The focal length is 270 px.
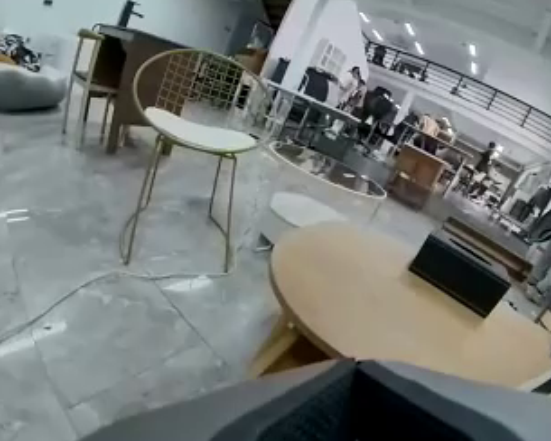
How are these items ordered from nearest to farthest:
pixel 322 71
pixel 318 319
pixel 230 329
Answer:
pixel 318 319 → pixel 230 329 → pixel 322 71

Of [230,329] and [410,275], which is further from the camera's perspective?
[230,329]

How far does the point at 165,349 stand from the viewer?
724 mm

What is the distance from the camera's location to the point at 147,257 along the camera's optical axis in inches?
40.59

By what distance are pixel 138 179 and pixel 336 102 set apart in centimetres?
390.7

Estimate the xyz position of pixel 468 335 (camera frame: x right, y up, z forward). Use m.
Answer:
(0.331, -0.208, 0.379)

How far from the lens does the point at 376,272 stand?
489 millimetres

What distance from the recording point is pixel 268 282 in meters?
1.122

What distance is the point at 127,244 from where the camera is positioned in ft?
3.453

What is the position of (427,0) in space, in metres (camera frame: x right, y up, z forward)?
(1.982, 3.298, 2.971)

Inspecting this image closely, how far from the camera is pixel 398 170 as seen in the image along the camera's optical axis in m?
3.437

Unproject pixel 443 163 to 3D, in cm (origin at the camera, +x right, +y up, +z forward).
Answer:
(212.6, 77.2, 304.9)

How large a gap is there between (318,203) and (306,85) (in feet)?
13.044

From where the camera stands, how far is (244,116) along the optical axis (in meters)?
4.650

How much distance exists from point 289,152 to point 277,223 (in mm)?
404

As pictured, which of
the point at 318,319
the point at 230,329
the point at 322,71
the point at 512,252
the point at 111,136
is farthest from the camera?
the point at 322,71

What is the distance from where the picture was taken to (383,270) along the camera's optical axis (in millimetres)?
508

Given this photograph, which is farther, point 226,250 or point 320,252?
point 226,250

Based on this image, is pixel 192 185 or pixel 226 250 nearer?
pixel 226 250

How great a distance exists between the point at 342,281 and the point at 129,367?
596 millimetres

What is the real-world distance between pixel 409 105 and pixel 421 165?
255.9 centimetres

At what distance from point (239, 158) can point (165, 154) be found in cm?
72.6

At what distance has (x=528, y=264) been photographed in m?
2.392
